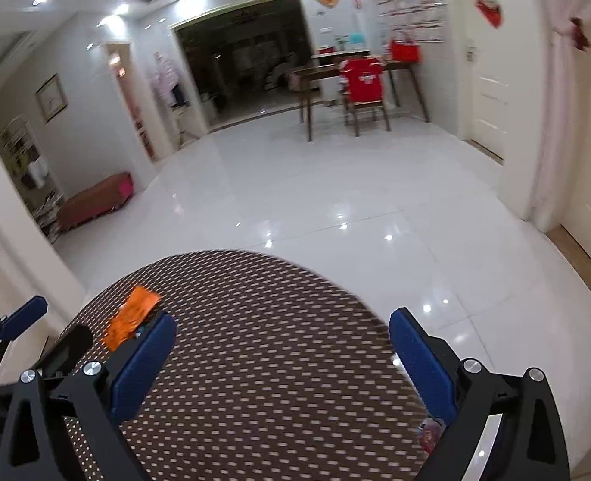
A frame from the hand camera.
How much more distant from the viewpoint is point 330,162 than point 264,382?
2.02m.

Quick one: depth of point 132,369?
0.07m.

How far back from the lens is point 289,234?
1.60m.

